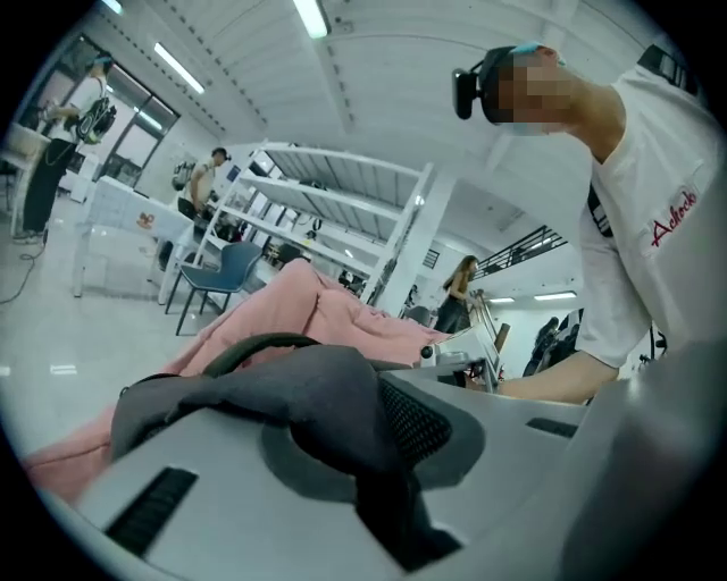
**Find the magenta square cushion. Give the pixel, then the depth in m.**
Not found

**What is the depth value of the spot at (308, 150) (m)?**
1.38 metres

**Does the blue chair appear closer to the camera than the spot at (314, 287) in this picture? (yes/no)**
No

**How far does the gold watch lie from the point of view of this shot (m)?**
Not visible

